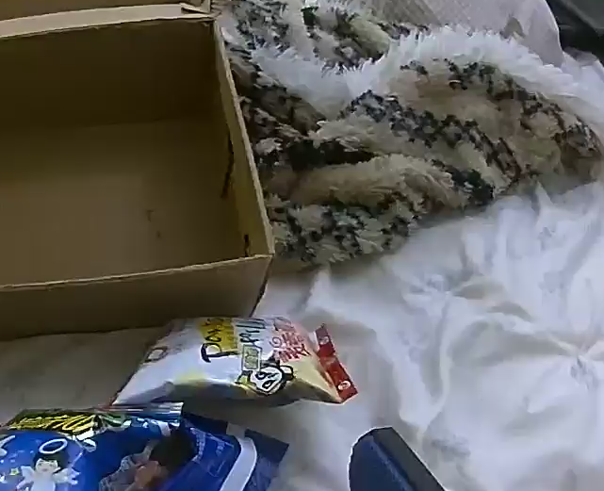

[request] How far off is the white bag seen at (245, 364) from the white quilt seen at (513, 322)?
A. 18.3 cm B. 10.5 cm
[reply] A
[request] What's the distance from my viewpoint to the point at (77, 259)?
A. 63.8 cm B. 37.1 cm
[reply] B
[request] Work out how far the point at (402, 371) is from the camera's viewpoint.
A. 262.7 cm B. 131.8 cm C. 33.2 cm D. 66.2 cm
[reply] C
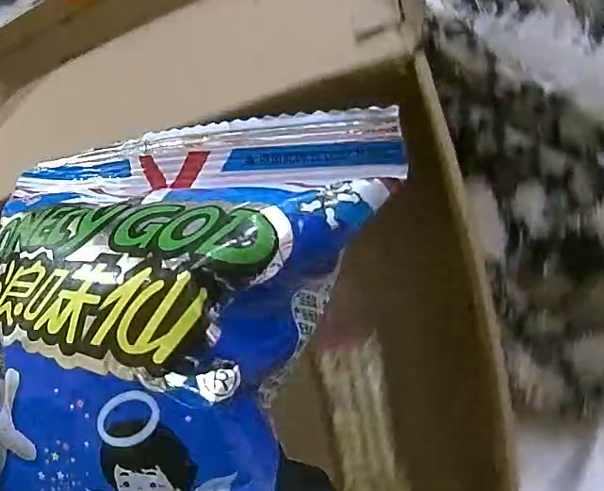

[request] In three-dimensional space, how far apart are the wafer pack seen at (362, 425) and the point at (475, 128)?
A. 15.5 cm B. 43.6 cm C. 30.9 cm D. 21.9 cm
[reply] A
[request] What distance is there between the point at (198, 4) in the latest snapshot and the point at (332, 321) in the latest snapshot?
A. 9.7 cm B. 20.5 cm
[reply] B
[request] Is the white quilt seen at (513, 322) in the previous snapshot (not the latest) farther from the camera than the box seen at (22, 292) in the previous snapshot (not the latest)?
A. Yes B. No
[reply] A
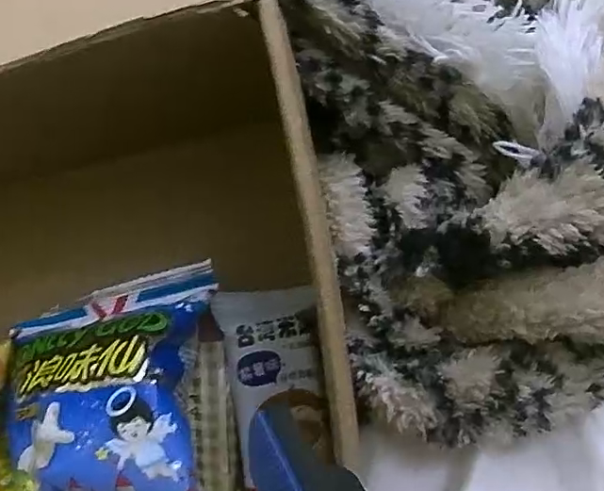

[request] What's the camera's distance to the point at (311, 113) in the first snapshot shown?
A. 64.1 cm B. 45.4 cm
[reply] B
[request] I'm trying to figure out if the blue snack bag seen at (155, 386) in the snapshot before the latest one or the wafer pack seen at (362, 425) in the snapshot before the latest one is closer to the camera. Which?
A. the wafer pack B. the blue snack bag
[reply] B
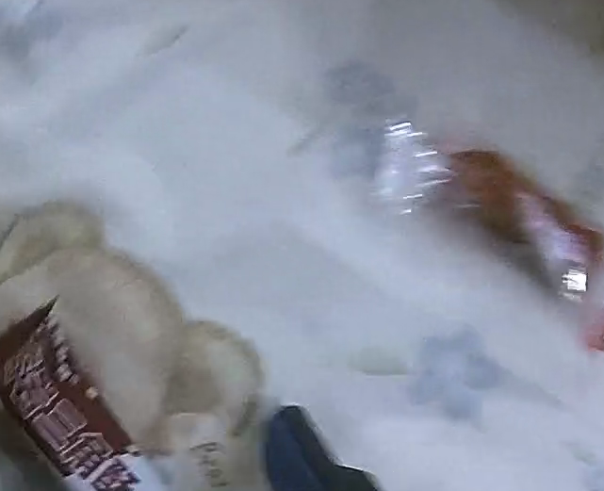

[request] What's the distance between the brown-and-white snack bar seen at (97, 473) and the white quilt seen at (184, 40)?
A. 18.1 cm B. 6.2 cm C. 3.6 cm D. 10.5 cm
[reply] D
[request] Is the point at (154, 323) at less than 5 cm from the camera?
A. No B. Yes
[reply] A
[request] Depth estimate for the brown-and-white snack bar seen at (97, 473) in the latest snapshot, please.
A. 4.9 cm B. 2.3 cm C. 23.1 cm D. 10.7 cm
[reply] D
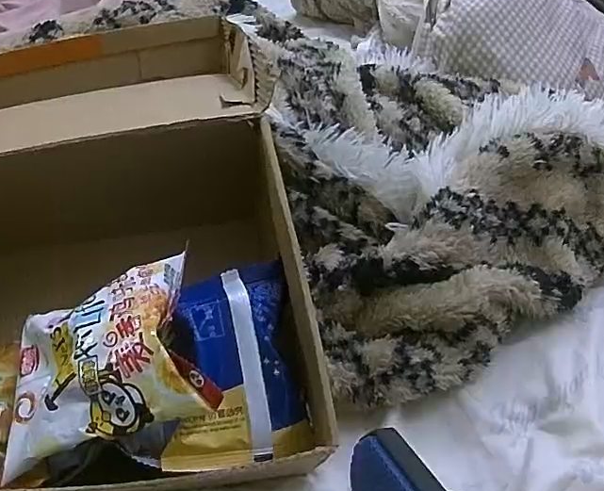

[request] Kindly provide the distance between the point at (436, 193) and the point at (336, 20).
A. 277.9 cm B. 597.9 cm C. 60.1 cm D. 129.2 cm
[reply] C
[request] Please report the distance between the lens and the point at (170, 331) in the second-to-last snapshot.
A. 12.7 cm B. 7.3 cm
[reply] A
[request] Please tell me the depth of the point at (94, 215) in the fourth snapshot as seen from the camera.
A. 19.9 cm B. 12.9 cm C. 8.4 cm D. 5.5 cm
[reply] B
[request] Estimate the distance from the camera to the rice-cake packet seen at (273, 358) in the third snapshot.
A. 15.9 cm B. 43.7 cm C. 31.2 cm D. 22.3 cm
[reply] D
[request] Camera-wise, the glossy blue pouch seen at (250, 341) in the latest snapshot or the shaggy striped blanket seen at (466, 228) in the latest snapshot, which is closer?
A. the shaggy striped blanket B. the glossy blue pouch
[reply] B
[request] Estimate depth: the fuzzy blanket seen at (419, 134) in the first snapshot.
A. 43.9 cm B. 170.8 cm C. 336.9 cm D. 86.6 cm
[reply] A
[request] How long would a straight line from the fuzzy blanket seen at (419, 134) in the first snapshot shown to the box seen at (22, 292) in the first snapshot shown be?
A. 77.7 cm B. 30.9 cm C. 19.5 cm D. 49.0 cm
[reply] B
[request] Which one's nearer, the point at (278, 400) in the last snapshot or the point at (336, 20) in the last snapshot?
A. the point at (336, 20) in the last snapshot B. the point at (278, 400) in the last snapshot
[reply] B
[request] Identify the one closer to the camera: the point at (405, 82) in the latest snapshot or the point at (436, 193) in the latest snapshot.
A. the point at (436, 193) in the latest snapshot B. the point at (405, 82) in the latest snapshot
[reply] A
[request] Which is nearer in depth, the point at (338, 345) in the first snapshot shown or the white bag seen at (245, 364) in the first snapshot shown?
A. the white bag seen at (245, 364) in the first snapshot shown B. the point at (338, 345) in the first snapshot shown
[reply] A
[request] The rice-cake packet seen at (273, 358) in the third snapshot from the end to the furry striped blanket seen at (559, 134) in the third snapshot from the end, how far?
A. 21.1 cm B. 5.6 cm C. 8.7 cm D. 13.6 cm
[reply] D
